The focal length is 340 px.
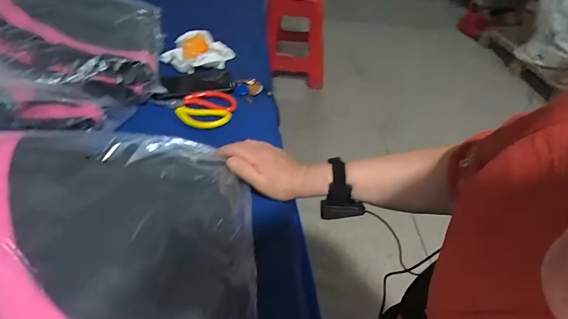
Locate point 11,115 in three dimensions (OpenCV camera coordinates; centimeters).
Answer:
(-45.9, -7.4, 57.9)

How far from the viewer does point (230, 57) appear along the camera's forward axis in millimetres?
831

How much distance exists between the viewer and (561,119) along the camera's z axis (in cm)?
25.2

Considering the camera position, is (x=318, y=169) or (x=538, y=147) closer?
(x=538, y=147)

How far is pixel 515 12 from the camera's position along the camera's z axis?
1.936 meters

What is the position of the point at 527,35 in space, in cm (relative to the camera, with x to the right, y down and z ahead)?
(151.5, -77.5, 213.6)

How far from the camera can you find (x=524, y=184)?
257mm

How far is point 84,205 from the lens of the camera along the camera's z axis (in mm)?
415

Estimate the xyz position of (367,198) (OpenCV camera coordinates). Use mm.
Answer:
(126, 59, 517)

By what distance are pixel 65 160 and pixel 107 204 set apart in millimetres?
100

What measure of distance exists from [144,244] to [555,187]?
0.380 m

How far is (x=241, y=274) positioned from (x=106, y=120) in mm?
403

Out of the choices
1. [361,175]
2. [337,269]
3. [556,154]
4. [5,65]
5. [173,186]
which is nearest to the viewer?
[556,154]

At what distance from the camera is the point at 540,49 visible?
78.97 inches

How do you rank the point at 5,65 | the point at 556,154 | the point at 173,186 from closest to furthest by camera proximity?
the point at 556,154
the point at 173,186
the point at 5,65

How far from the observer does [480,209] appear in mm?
272

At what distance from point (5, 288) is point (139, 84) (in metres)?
0.417

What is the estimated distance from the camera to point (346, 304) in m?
1.153

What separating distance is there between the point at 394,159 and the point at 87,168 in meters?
0.425

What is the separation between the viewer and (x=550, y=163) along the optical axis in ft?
0.823

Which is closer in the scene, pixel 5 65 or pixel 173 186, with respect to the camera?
pixel 173 186

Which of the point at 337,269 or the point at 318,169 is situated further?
the point at 337,269

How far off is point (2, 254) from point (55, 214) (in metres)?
0.060
